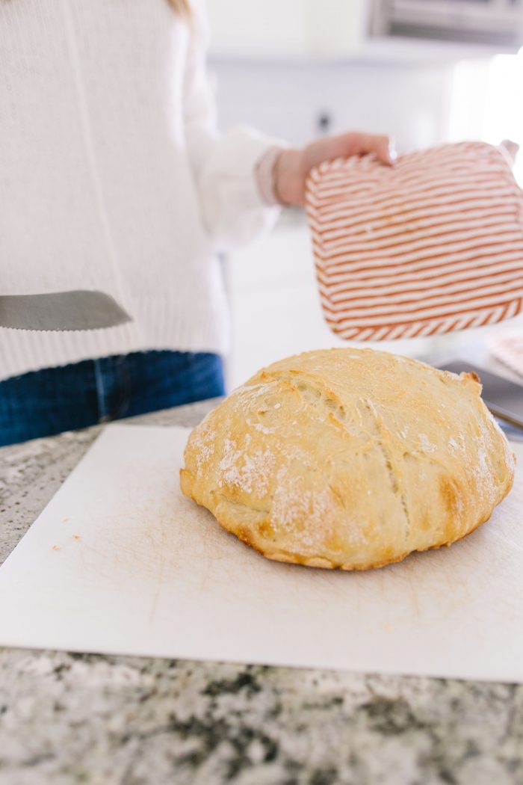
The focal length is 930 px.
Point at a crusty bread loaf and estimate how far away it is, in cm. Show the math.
Position in the image: (350, 459)
Edges: (185, 464), (512, 454)
Size in the image = √((512 − 185)² + (464 − 454)²) = 327 px
Physical size ≈ 22.0 cm
Depth = focal length × physical size / size in the image = 930 × 22.0 / 327 = 62.6 cm
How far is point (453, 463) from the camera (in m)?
0.623
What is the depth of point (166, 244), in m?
0.863
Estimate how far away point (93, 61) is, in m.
0.791
